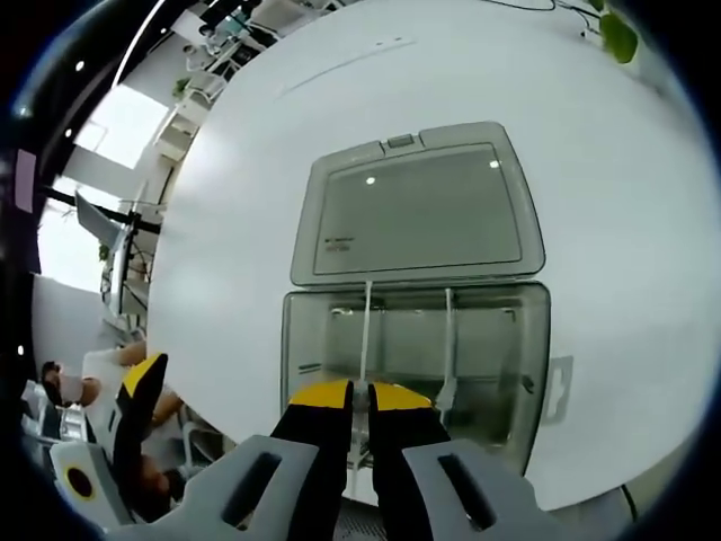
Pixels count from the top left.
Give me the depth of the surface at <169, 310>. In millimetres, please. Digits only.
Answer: 364
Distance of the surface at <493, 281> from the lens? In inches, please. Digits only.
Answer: 4.1
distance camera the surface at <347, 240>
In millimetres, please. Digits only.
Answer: 165
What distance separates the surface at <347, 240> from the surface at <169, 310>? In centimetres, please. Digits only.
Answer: 43.8
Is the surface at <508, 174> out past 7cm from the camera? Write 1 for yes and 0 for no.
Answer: 1
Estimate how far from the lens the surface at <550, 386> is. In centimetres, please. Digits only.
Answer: 8.0
